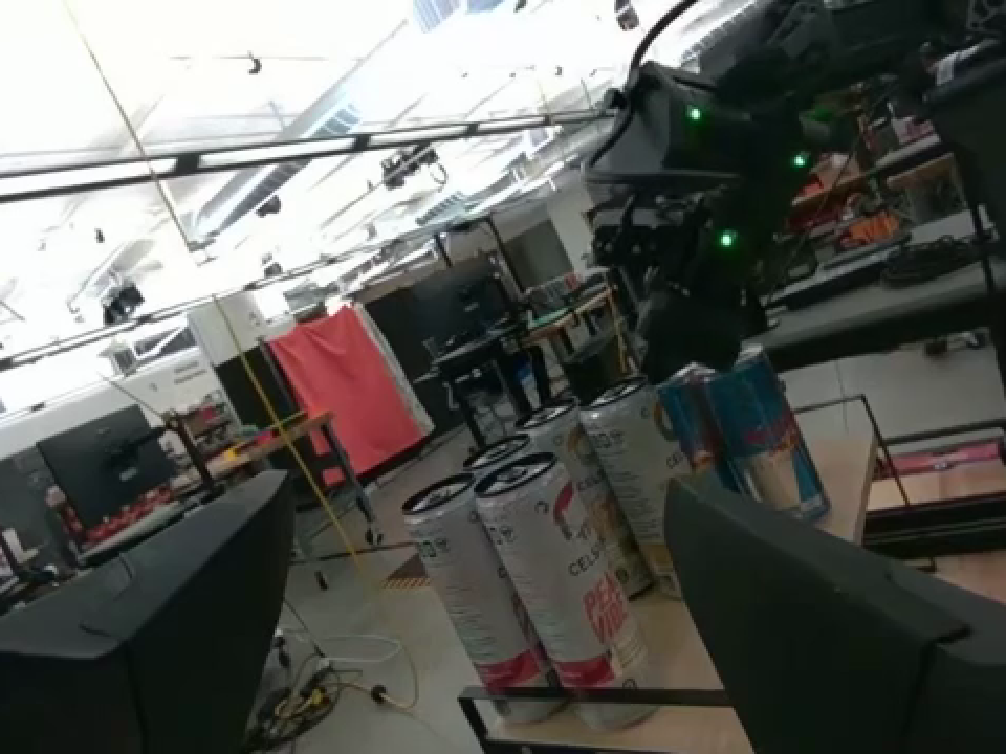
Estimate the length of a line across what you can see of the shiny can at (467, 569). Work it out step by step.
Physical span ~ 13.4 cm
Edge pixels: (432, 484), (516, 685)
Span in pixels = sqrt((516 - 432)**2 + (685 - 484)**2) = 218 px
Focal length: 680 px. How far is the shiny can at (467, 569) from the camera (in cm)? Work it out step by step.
Distance from the camera = focal length * physical span / span in pixels = 680 * 13.4 / 218 = 41.8 cm
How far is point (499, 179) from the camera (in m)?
5.037
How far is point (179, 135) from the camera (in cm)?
393.2
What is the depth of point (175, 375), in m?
4.740
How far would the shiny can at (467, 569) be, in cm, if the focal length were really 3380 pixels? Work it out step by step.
Distance from the camera = focal length * physical span / span in pixels = 3380 * 13.4 / 218 = 207.8 cm
